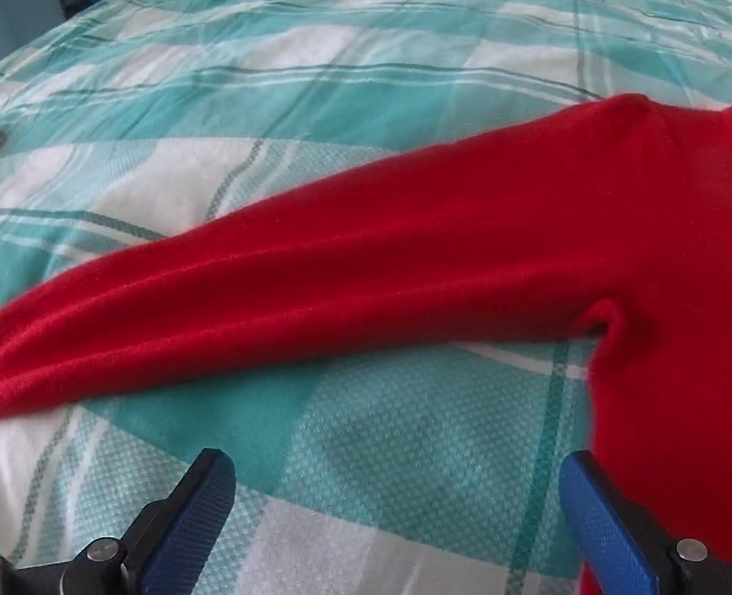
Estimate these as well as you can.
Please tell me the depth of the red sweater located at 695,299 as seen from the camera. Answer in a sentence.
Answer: The depth is 15.1 cm.
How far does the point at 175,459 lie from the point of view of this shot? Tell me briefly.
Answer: Depth: 13.6 cm.
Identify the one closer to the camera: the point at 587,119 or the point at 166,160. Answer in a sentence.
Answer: The point at 587,119 is nearer.
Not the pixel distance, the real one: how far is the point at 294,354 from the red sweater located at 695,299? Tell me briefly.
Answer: About 16.0 cm apart.
